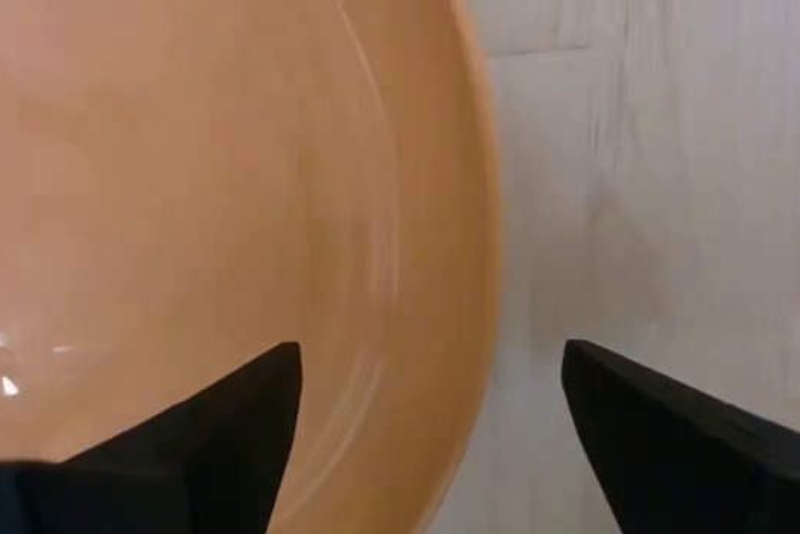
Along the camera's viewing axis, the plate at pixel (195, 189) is 0.126 m out.
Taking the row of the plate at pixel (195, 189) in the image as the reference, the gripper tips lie below it.
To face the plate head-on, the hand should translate 0.058 m left and 0.032 m up.
